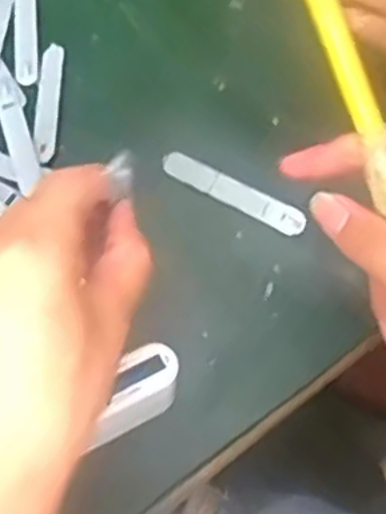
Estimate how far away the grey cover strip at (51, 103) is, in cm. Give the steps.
Endpoints: (53, 43), (42, 164)
Physical span ~ 7.9 cm
Span in the image = sqrt((53 - 42)**2 + (164 - 43)**2) = 121 px
Focal length ~ 760 px
Distance from the camera = focal length * physical span / span in the image = 760 * 7.9 / 121 = 49.6 cm
